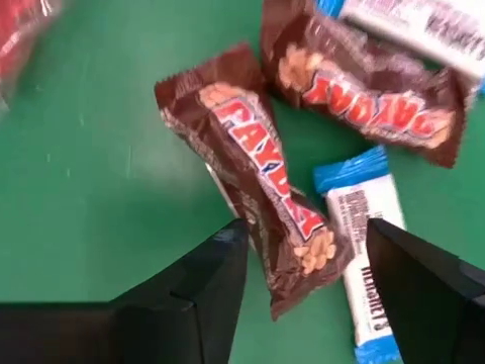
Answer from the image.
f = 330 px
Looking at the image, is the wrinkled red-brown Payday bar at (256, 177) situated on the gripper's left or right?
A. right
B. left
B. left
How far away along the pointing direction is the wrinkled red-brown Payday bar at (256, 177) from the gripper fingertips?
0.8 cm
